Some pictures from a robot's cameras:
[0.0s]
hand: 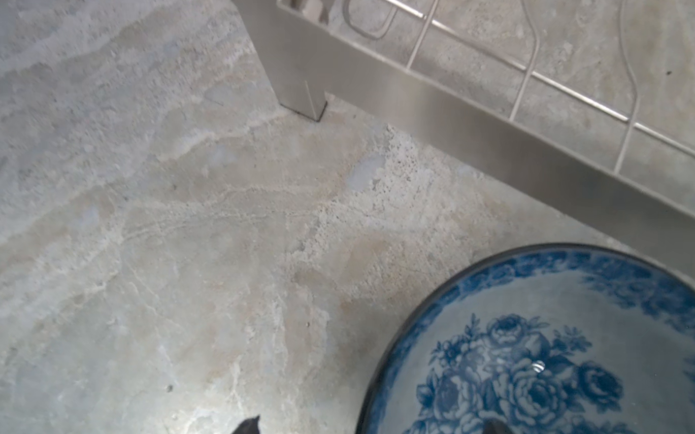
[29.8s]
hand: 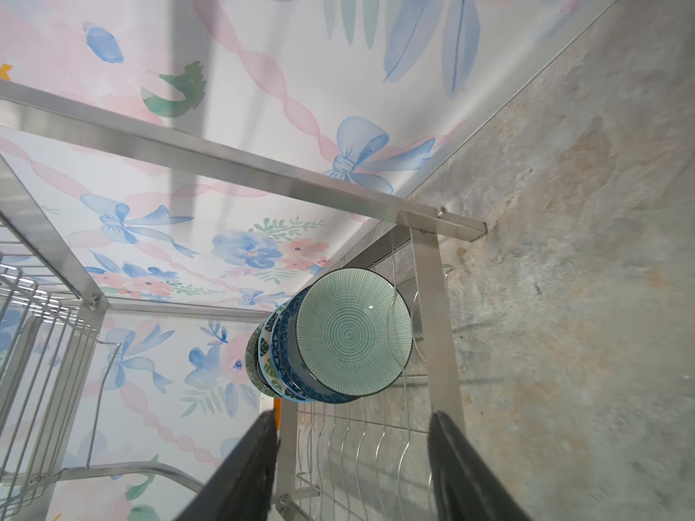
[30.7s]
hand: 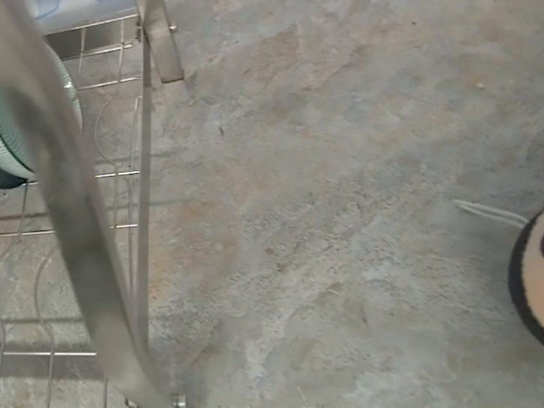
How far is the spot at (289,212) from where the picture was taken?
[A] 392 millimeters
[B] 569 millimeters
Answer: [A]
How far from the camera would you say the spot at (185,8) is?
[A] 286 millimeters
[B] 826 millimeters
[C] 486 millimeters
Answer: [C]
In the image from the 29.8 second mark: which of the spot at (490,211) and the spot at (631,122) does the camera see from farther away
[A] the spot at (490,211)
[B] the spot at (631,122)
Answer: [A]
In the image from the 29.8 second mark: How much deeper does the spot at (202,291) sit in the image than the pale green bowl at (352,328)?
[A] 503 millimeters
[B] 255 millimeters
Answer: [A]
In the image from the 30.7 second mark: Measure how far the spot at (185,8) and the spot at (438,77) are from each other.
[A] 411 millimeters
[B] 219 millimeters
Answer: [B]
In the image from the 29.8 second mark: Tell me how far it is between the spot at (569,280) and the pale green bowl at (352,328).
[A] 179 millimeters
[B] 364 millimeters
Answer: [A]
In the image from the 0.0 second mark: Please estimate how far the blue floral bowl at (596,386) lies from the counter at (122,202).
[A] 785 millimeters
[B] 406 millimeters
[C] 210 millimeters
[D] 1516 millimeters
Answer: [C]
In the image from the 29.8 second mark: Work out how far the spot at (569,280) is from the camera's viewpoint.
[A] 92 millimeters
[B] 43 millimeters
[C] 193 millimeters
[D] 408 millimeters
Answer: [C]
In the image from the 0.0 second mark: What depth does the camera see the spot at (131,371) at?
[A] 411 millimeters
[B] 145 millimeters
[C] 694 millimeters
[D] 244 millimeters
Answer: [B]
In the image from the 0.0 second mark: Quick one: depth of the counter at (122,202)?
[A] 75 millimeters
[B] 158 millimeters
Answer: [B]
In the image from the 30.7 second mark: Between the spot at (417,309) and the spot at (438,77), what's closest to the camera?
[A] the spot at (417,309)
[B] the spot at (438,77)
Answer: [A]
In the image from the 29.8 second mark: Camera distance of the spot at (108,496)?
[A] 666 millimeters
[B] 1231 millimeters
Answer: [A]
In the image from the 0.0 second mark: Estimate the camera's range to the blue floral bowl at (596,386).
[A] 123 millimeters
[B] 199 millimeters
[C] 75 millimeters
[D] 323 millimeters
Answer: [A]
